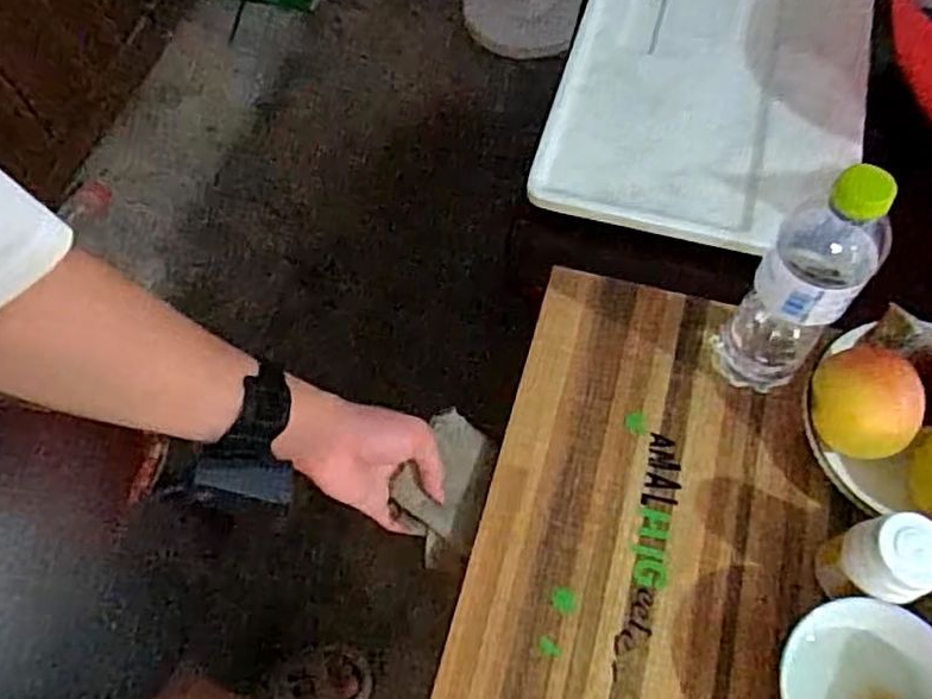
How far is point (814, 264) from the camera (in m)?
0.498
